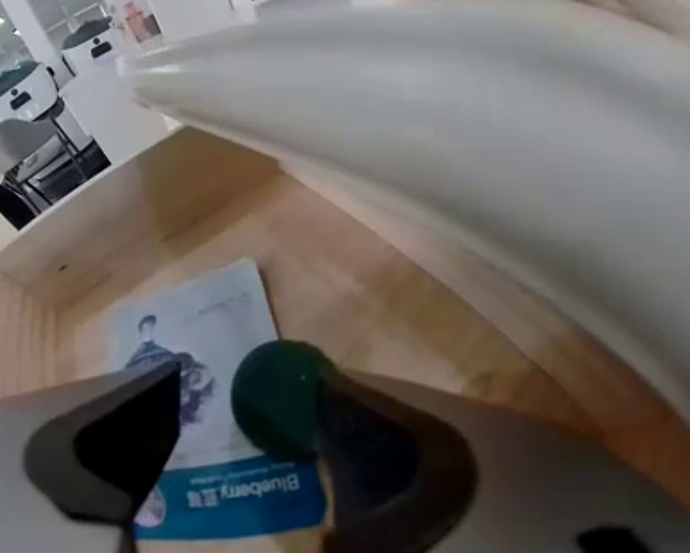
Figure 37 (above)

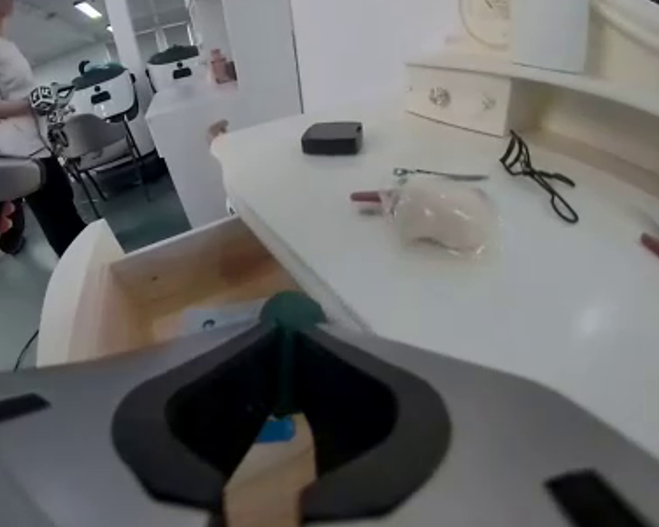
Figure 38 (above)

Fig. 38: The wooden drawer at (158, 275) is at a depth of 29.5cm.
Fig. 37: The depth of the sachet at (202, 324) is 14.5cm.
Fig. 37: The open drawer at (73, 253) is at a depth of 13.6cm.
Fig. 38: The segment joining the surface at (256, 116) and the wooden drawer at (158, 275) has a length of 81.0cm.
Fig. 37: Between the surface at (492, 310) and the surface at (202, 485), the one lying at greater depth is the surface at (492, 310).
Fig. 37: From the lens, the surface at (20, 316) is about 10.4cm away.
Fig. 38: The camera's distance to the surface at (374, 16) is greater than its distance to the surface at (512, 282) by 28.7cm.
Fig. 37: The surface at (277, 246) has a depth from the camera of 18.3cm.
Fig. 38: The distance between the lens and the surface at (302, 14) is 62.4cm.
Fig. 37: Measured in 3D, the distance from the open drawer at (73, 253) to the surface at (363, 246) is 21.7cm.
